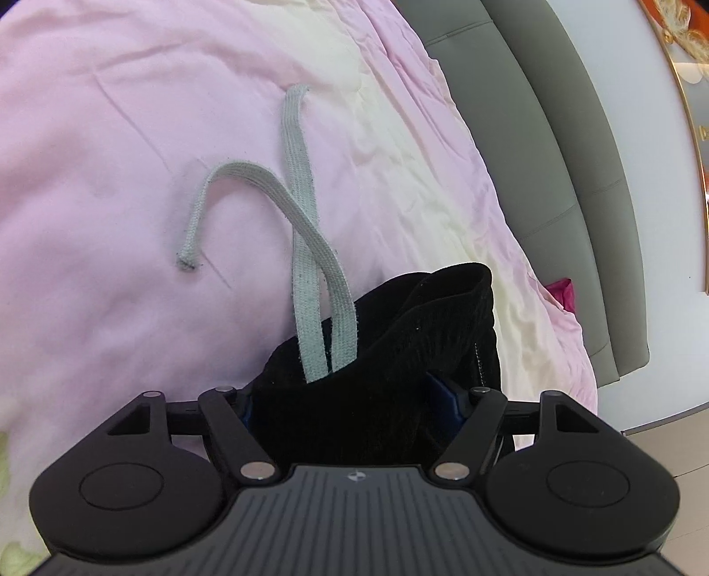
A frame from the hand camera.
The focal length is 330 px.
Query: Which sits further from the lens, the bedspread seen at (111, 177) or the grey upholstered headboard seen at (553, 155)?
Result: the grey upholstered headboard
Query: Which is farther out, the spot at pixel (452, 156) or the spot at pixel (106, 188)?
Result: the spot at pixel (452, 156)
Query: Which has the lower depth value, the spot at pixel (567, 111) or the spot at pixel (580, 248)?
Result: the spot at pixel (567, 111)
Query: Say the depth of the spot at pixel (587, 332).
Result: roughly 105.9 cm
